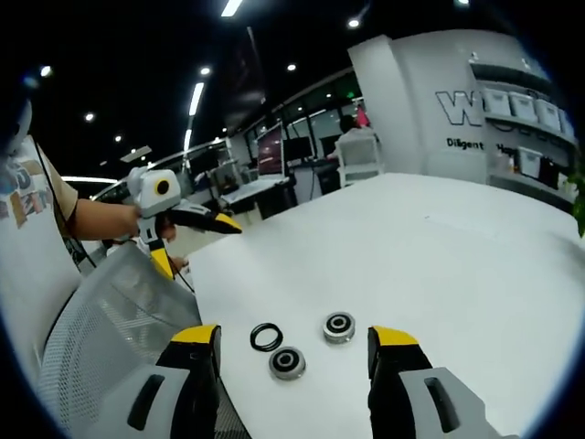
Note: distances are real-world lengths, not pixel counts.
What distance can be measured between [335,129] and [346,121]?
1.73m

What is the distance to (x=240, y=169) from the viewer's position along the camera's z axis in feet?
14.87

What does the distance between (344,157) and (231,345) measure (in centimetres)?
202.5

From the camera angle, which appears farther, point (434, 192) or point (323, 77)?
point (323, 77)

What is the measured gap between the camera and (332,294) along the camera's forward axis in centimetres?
29.8

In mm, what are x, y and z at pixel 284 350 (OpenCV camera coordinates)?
(-12, 142, 200)

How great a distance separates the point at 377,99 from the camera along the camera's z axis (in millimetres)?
1843

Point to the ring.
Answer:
[267,336]

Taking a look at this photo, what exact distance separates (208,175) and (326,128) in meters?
2.65

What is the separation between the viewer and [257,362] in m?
0.21

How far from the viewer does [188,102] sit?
2.54 meters

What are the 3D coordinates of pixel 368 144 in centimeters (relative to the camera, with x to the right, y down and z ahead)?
(74.5, -88.7, 169.9)

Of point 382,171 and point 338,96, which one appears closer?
point 382,171

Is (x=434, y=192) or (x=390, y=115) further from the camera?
(x=390, y=115)

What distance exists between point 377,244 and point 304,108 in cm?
431.2

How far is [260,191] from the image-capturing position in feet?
2.42

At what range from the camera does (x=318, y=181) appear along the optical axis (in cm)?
222.4

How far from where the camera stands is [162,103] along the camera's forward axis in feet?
6.94
